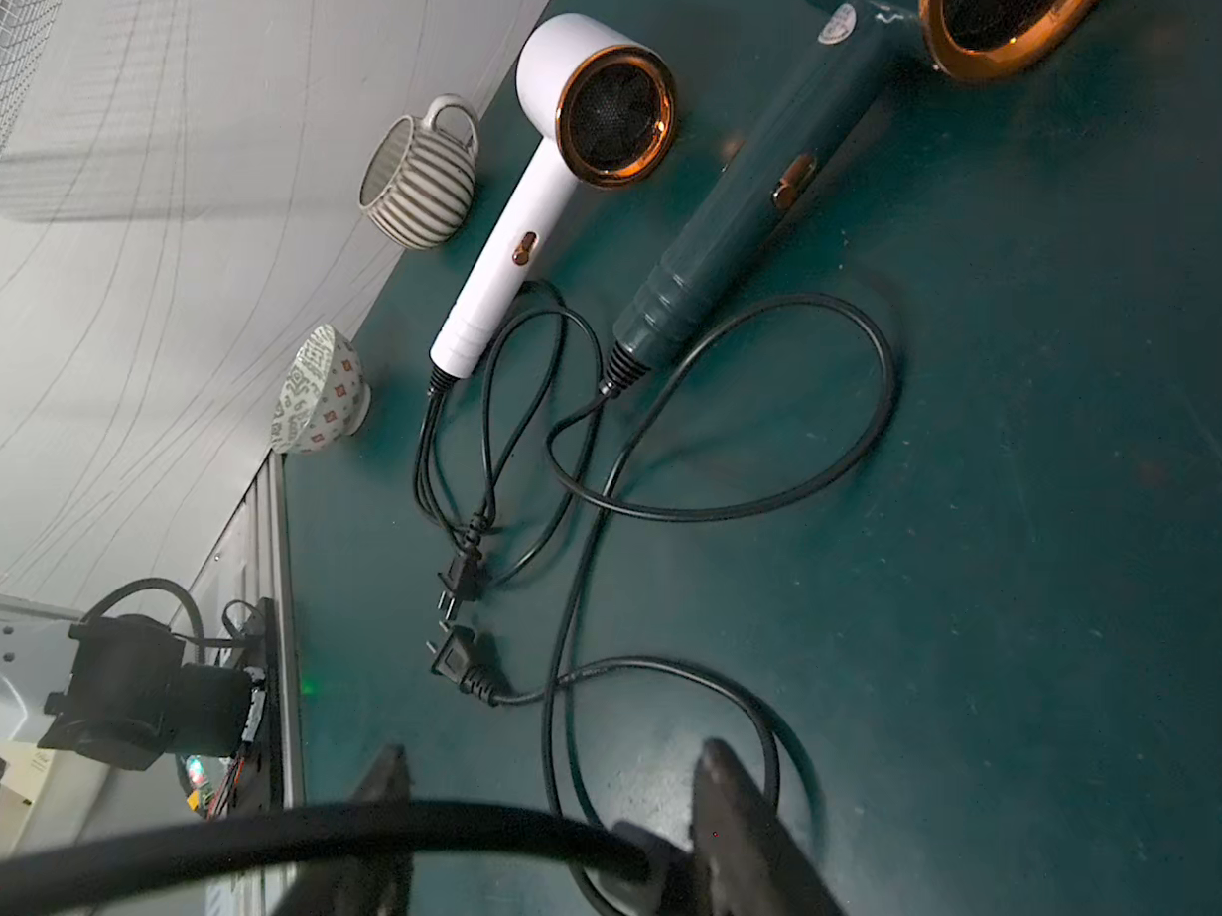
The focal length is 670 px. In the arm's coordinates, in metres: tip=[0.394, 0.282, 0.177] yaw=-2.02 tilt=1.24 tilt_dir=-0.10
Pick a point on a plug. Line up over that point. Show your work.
Plug: at (657, 875)
Going straight down, the gripper lands at: (960, 861)
Error right in the image ≈ 0.008 m, after correcting for the viewing angle (in raw pixels, the point is left of the landing spot)
Error up in the image ≈ -0.010 m
Image right, in the arm's axes = (cos(yaw), sin(yaw)) = (cos(-2.02), sin(-2.02)) = (-0.434, -0.901)
Image up, in the arm's axes = (-sin(yaw), cos(yaw)) = (0.901, -0.434)
Move = error right × image right + error up × image up = 0.008 × (-0.434, -0.901) + (-0.010) × (0.901, -0.434) = (-0.012, -0.003) m
Goal = tip + move = (0.394, 0.282) + (-0.012, -0.003) = (0.382, 0.279) m
Distance to move = √((-0.012)² + (-0.003)²) = 0.012 m
Lined up before the move (within 0.02 m)? 0.012 < 0.02, so yes
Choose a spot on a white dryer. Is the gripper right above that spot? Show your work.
White dryer: at (554, 164)
Going straight down, the gripper lands at: (960, 861)
Error right in the image ≈ -0.108 m
Error up in the image ≈ 0.360 m
Image right, in the arm's axes = (cos(yaw), sin(yaw)) = (cos(-2.02), sin(-2.02)) = (-0.434, -0.901)
Image up, in the arm's axes = (-sin(yaw), cos(yaw)) = (0.901, -0.434)
Move = error right × image right + error up × image up = -0.108 × (-0.434, -0.901) + 0.360 × (0.901, -0.434) = (0.371, -0.059) m
Goal = tip + move = (0.394, 0.282) + (0.371, -0.059) = (0.765, 0.223) m
Distance to move = √(0.371² + (-0.059)²) = 0.376 m
Lined up (within 0.02 m)? 0.376 ≥ 0.02, so no
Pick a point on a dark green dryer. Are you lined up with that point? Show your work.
Dark green dryer: at (803, 164)
Going straight down, the gripper lands at: (960, 861)
Error right in the image ≈ 0.029 m, after correcting for the viewing angle (in raw pixels, the point is left of the landing spot)
Error up in the image ≈ 0.235 m
Image right, in the arm's axes = (cos(yaw), sin(yaw)) = (cos(-2.02), sin(-2.02)) = (-0.434, -0.901)
Image up, in the arm's axes = (-sin(yaw), cos(yaw)) = (0.901, -0.434)
Move = error right × image right + error up × image up = 0.029 × (-0.434, -0.901) + 0.235 × (0.901, -0.434) = (0.199, -0.128) m
Goal = tip + move = (0.394, 0.282) + (0.199, -0.128) = (0.593, 0.154) m
Distance to move = √(0.199² + (-0.128)²) = 0.237 m
Lined up (within 0.02 m)? 0.237 ≥ 0.02, so no
